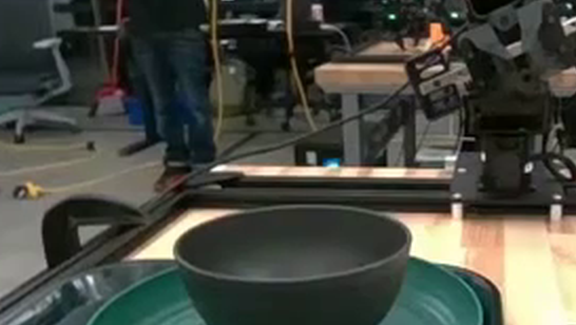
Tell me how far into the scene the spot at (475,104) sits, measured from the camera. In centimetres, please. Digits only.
59
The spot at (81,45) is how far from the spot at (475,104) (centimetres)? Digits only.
551
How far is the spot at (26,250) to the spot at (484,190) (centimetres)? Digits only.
310
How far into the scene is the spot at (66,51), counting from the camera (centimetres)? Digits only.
572
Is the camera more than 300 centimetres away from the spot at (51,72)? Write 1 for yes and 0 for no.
1
